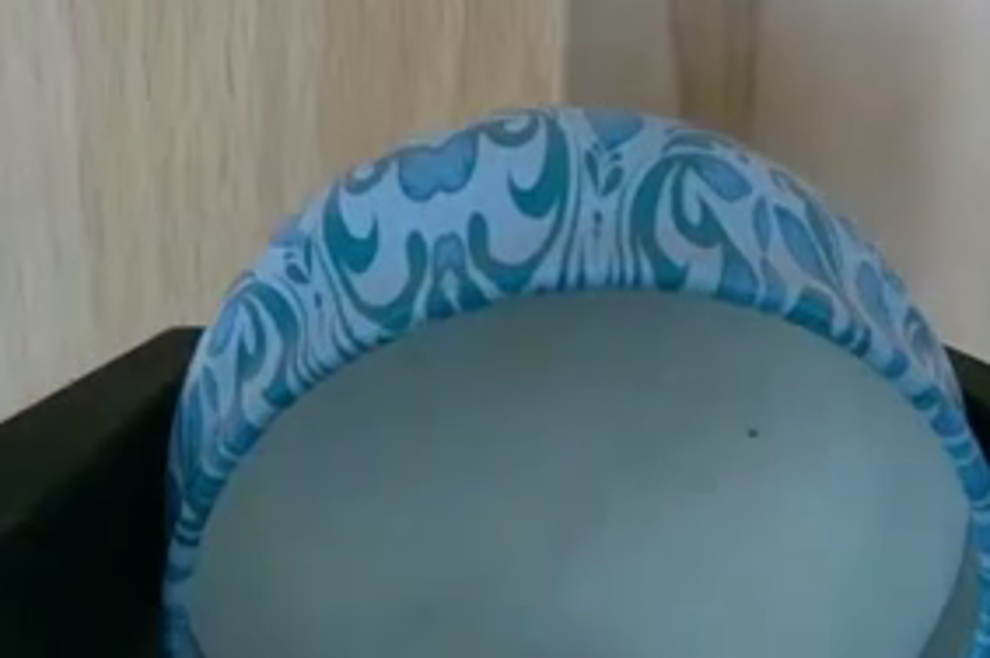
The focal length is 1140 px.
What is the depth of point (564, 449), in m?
0.079
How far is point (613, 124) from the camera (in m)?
0.077
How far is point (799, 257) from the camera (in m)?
0.071
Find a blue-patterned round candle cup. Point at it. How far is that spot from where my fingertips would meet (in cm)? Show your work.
Where the fingertips would meet: at (552, 380), depth ≈ 11.0 cm
Blue-patterned round candle cup: at (589, 558), depth ≈ 8.3 cm
Ahead = object depth − fingertip depth = 8.3 − 11.0 = -2.7 cm
Right of the fingertips ≈ 0.0 cm
Down from the fingertips ≈ 0.8 cm
Total distance = √(ahead² + right² + down²) = √((-2.7)² + 0.0² + 0.8²) = 2.8 cm
